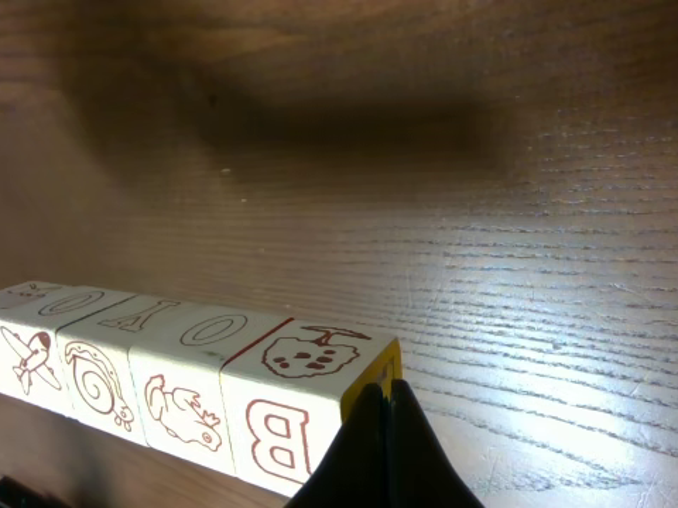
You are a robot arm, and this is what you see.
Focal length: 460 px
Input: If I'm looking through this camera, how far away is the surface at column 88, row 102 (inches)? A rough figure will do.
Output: ~11in.
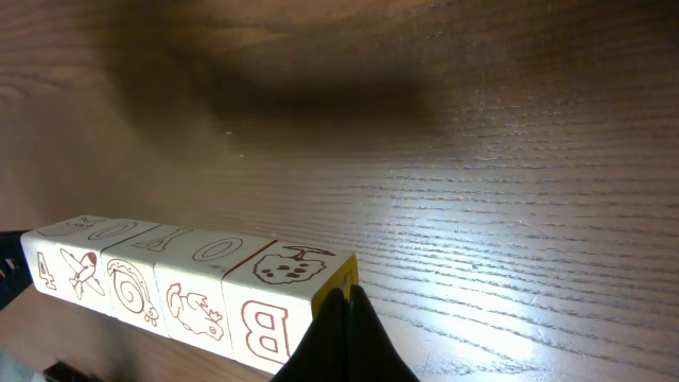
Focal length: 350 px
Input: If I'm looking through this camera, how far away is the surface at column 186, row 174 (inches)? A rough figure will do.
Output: ~10in.
